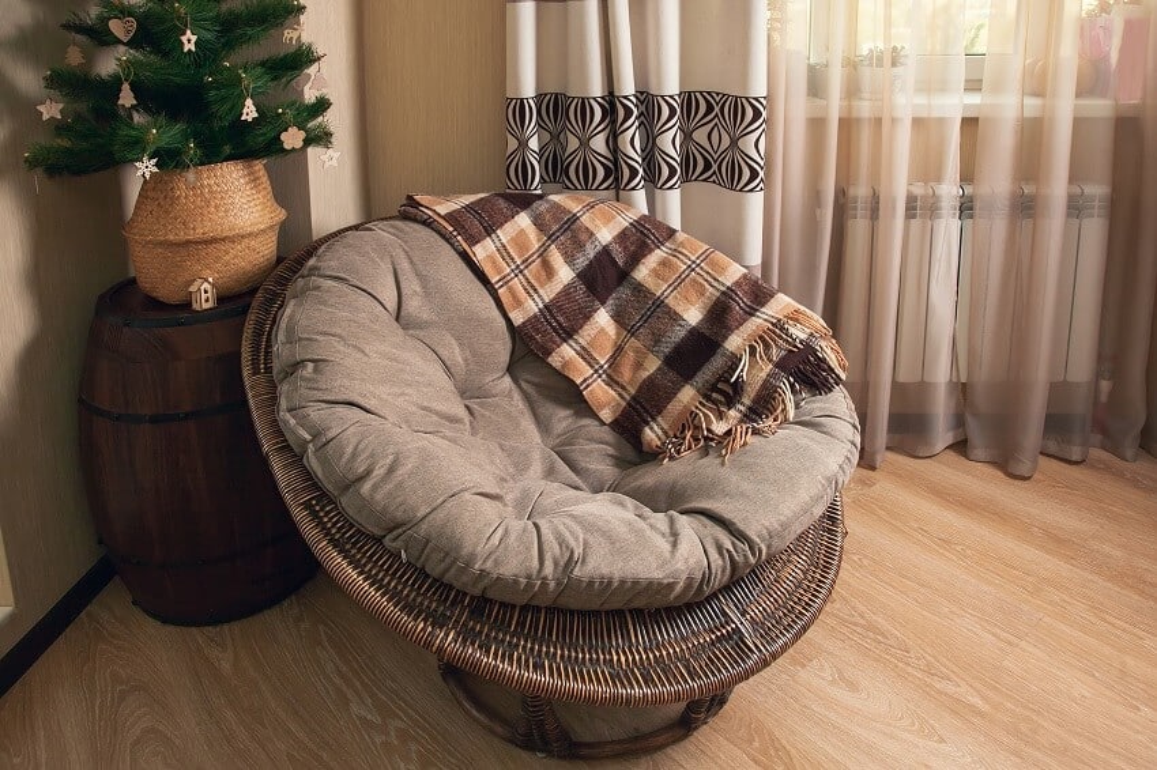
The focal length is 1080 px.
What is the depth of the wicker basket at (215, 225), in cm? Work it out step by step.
Endpoints: (124, 226), (281, 226)
True span ≈ 25.5 cm
Apparent span = 281 − 124 = 157 px
Depth = focal length × true span ÷ apparent span = 1080 × 25.5 ÷ 157 = 175.4 cm
